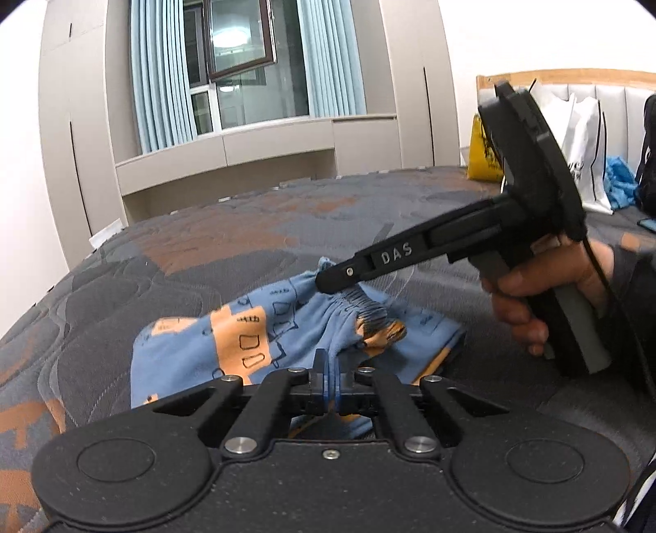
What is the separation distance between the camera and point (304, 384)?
108mm

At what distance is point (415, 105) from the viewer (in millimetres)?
1794

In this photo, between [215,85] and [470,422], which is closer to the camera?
[470,422]

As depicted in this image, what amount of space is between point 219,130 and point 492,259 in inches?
95.68

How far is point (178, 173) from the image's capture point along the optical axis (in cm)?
153.5

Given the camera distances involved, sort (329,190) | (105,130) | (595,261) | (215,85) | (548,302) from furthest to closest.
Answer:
(215,85)
(105,130)
(329,190)
(548,302)
(595,261)

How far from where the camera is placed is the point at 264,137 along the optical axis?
161.7cm

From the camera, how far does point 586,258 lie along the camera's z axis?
126mm

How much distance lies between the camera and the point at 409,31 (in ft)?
5.11

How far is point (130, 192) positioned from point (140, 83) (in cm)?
92.9

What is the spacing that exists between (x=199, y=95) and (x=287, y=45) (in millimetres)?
922

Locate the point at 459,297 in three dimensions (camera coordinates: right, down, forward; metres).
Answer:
(0.128, 0.015, 0.293)

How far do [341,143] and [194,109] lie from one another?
123.9 cm

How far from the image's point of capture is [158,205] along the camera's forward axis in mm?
1883

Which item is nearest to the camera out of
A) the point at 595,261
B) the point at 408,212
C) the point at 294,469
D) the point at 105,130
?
the point at 294,469

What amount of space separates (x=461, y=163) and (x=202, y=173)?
72.90 inches

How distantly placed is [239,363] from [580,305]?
0.22 metres

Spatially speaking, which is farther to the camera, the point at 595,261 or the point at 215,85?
the point at 215,85

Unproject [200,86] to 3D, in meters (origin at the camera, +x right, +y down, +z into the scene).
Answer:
(-1.035, -1.527, 1.856)

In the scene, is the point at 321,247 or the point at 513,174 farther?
the point at 321,247

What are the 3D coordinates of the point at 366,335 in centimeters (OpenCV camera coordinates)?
(2.0, 3.2, 18.6)

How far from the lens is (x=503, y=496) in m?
0.04

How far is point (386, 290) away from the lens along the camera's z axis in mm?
334
